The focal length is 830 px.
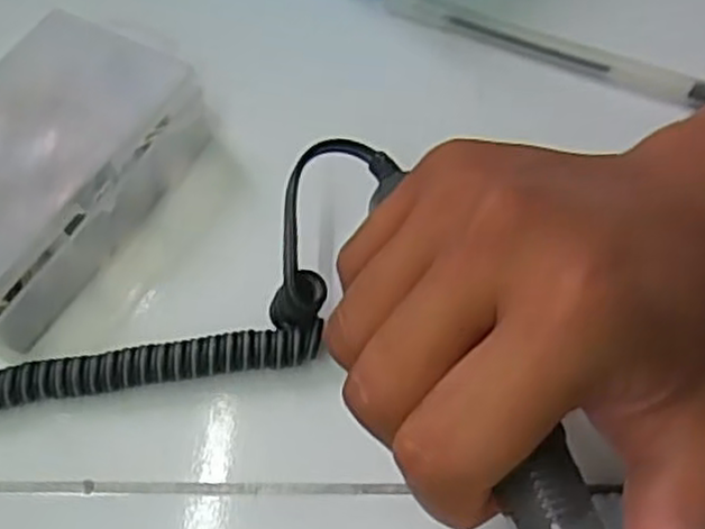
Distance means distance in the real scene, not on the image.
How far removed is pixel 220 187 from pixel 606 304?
0.19m

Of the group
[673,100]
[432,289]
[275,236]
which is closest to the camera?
[432,289]

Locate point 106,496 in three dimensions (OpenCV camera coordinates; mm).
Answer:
(-80, 76, 263)

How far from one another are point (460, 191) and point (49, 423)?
0.17 metres

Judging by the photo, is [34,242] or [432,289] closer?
[432,289]

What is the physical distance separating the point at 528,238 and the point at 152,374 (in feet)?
0.50

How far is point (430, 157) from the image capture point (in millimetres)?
216

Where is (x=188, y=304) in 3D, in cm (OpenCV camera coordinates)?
(-5.9, 1.5, 29.5)

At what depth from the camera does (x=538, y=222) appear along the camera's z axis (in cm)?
17.6

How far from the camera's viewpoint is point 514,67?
1.153 ft

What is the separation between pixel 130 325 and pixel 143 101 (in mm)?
81

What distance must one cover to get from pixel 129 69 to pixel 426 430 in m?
0.20

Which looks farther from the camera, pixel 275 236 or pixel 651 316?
pixel 275 236

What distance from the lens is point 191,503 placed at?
0.855 feet

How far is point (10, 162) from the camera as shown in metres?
0.29

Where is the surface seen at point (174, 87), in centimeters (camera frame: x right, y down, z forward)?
(-6.4, -6.3, 30.7)

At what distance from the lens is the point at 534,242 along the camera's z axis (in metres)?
0.17

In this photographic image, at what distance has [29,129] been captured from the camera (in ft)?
0.96

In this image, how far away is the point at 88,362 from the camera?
0.28 meters

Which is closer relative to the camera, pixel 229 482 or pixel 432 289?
pixel 432 289

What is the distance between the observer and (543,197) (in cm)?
18.1

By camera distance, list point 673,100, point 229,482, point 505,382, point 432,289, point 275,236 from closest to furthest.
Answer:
point 505,382 < point 432,289 < point 229,482 < point 275,236 < point 673,100

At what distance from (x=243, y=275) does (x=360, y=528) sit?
0.325 feet
